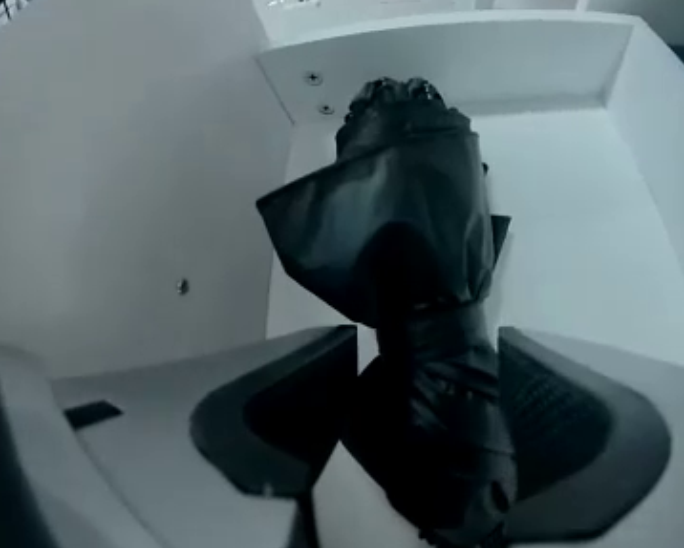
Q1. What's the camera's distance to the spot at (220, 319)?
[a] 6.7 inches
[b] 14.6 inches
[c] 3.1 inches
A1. [a] 6.7 inches

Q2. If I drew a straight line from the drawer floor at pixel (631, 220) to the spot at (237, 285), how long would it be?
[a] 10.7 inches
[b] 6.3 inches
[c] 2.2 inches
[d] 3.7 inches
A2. [a] 10.7 inches

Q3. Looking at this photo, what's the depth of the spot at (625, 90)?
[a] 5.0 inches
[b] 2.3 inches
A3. [a] 5.0 inches

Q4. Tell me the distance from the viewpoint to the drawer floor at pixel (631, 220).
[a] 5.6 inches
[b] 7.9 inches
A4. [a] 5.6 inches

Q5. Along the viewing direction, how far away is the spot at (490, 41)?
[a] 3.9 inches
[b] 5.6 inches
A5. [b] 5.6 inches

